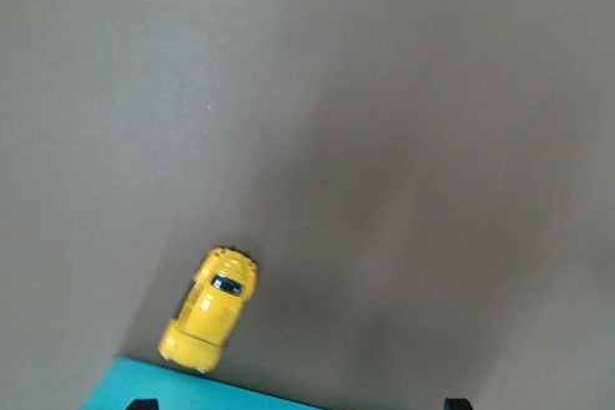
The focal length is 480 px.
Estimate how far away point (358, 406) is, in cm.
46.0
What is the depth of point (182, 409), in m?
0.358
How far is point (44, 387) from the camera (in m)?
0.397
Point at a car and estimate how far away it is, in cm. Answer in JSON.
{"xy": [211, 309], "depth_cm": 37.6}
